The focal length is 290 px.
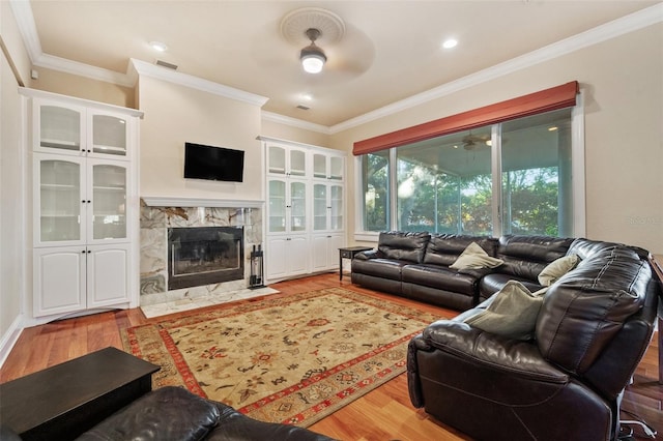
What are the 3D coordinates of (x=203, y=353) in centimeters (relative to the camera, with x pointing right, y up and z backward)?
(-107, -111, -241)

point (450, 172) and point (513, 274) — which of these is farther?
point (450, 172)

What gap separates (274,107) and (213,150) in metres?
1.59

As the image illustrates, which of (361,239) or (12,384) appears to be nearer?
(12,384)

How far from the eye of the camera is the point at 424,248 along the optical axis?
4441 millimetres

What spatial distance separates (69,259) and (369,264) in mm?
3750

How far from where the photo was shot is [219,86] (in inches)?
170

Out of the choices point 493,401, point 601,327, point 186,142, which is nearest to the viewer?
point 601,327

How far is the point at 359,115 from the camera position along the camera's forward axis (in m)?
5.77

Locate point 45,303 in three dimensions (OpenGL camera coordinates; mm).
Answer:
(-3088, -899, -3115)

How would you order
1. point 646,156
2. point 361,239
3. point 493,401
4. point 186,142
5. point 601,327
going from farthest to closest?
point 361,239, point 186,142, point 646,156, point 493,401, point 601,327

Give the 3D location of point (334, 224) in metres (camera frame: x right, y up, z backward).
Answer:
(0.05, -0.08, -6.00)

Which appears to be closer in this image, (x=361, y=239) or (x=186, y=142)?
(x=186, y=142)

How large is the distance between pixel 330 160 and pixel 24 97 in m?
4.32

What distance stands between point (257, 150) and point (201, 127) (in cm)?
91

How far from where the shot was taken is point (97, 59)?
361 centimetres

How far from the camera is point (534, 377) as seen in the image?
1.18 m

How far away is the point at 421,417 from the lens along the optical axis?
1641mm

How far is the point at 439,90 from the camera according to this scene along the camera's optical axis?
177 inches

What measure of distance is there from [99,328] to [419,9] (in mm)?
4543

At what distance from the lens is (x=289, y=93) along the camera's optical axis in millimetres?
4688

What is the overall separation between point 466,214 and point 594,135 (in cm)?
173

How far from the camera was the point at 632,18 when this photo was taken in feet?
9.48
